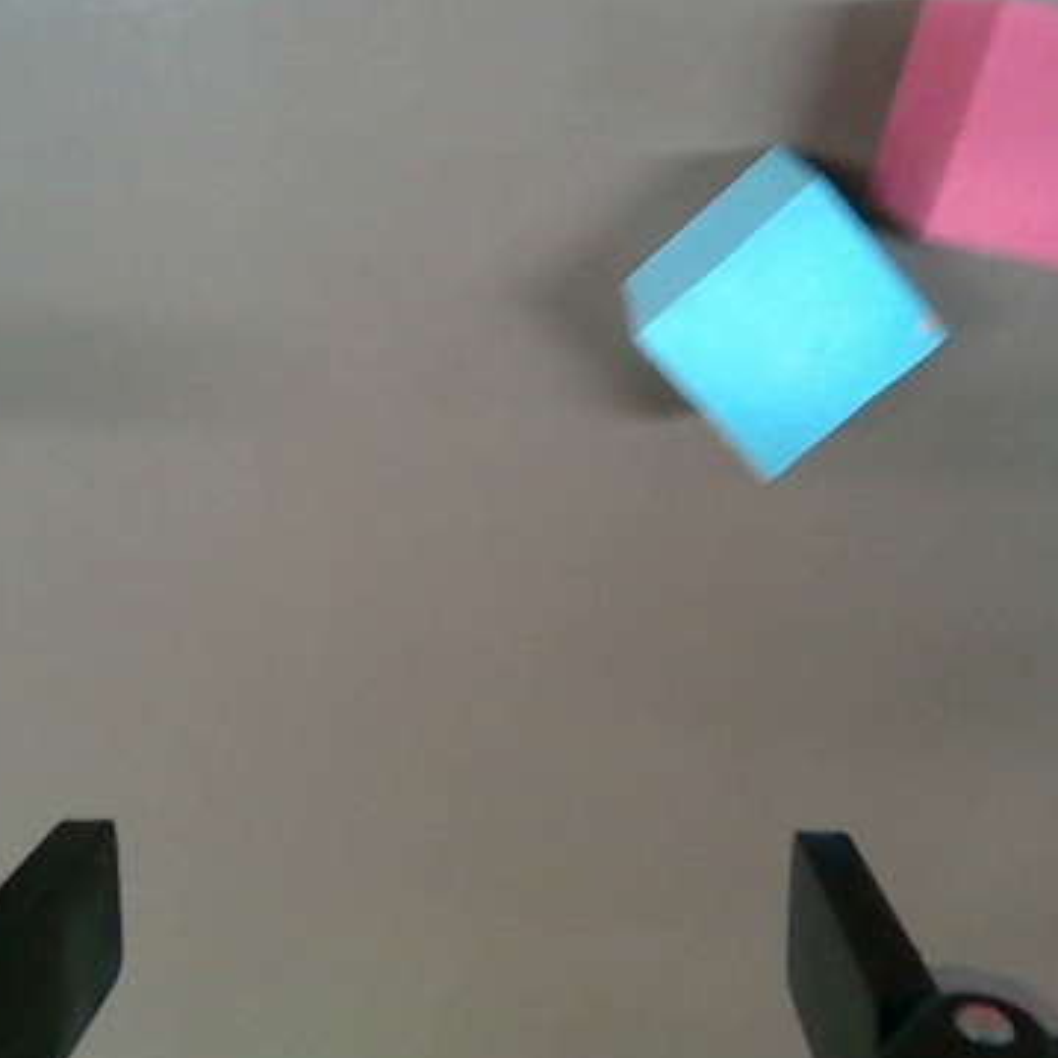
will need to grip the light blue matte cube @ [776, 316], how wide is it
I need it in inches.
Best guess: 2.5 inches.
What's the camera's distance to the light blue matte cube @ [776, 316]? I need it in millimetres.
I'd say 304 millimetres.
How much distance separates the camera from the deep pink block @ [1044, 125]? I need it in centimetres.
The depth is 28.1 centimetres.
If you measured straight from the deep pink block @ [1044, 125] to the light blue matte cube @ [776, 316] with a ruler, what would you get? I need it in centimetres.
About 8.0 centimetres.
